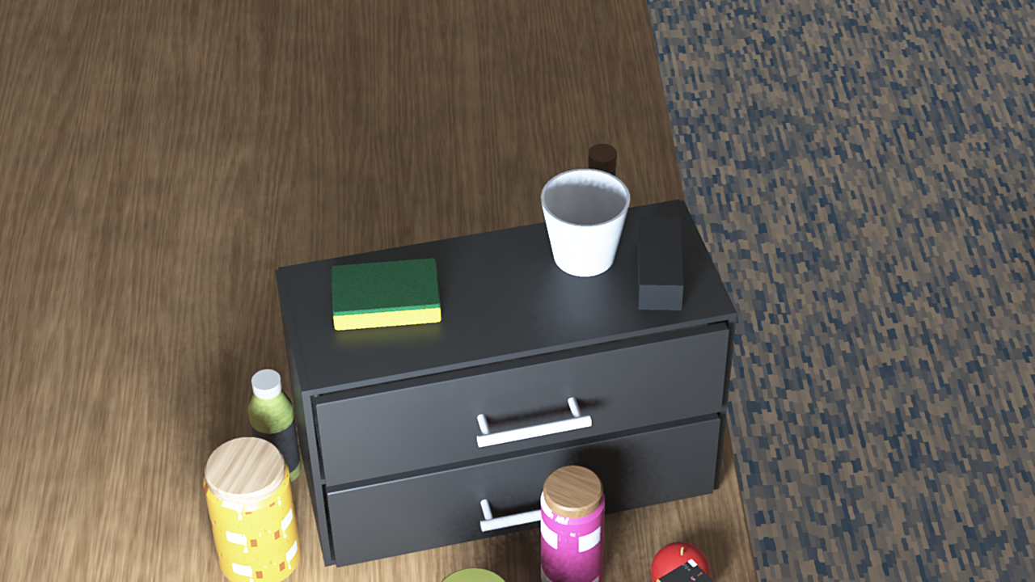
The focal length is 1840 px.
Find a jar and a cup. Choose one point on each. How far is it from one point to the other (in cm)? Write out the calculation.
Jar: pixel (251, 511), depth ≈ 181.2 cm
Cup: pixel (585, 208), depth ≈ 187.0 cm
Gap across the image ≈ 44.6 cm
Depth gap = 187.0 − 181.2 = 5.8 cm
Total distance = √(gap across the image² + depth gap²) = √(44.6² + 5.8²) = 45.0 cm
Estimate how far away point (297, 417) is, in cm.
194.0
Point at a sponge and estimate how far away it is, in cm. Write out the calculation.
Position in the image: (385, 293)
Edges: (332, 298), (438, 289)
Apparent span = √((438 − 332)² + (298 − 289)²) = 106 px
Actual span ≈ 10.3 cm
Depth = focal length × actual span ÷ apparent span = 1840 × 10.3 ÷ 106 = 178.8 cm
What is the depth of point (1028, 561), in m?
3.024
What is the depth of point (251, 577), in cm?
188.4
